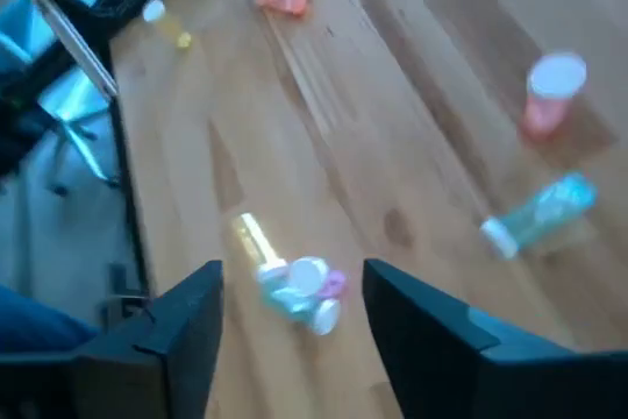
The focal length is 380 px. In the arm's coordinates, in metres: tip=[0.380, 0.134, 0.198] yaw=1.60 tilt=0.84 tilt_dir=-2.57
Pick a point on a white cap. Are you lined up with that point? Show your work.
White cap: pixel (556, 79)
Spot straight below the gripper: (418, 314)
Gap right in the image ≈ 0.101 m
Gap up in the image ≈ 0.124 m
Image right, in the arm's axes = (cos(yaw), sin(yaw)) = (cos(1.60), sin(1.60)) = (-0.029, 1.000)
Image up, in the arm's axes = (-sin(yaw), cos(yaw)) = (-1.000, -0.029)
Move = gap right × image right + gap up × image up = 0.101 × (-0.029, 1.000) + 0.124 × (-1.000, -0.029) = (-0.127, 0.097) m
New position = tip + move = (0.380, 0.134) + (-0.127, 0.097) = (0.253, 0.231) m
Distance to move = √((-0.127)² + 0.097²) = 0.160 m
Lined up (within 0.02 m)? 0.160 ≥ 0.02, so no
